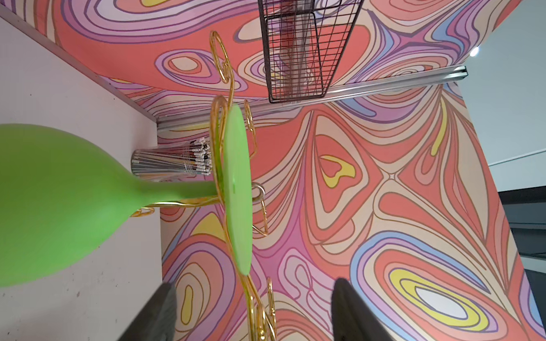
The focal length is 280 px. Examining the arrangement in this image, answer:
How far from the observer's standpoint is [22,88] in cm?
36.9

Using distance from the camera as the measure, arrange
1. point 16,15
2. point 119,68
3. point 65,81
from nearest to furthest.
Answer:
point 16,15
point 65,81
point 119,68

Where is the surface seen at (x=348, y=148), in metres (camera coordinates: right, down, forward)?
(0.221, -0.067, 0.847)

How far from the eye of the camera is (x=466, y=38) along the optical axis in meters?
0.728

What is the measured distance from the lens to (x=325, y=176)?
0.836m

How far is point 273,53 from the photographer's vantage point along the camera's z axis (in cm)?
61.4

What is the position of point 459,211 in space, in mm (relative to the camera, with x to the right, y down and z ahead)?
(493, 97, 799)

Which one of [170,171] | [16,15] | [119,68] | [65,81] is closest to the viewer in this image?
[16,15]

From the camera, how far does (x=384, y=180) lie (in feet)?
2.705

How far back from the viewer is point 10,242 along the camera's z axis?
11.2 centimetres

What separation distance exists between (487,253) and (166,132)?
0.959 meters

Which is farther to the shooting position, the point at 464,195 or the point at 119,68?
the point at 464,195

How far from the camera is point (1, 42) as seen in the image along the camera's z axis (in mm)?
340

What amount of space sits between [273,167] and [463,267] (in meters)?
0.545

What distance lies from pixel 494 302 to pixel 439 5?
2.230 feet

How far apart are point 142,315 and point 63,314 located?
48.0 centimetres

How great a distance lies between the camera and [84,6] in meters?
0.401

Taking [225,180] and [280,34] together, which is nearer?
[225,180]

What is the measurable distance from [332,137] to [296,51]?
0.328m

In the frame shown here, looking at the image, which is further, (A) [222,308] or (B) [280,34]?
(A) [222,308]

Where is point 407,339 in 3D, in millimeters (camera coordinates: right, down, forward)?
(331, 389, 765)

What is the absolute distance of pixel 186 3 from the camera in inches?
17.64

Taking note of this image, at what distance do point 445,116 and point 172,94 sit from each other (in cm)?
79.3
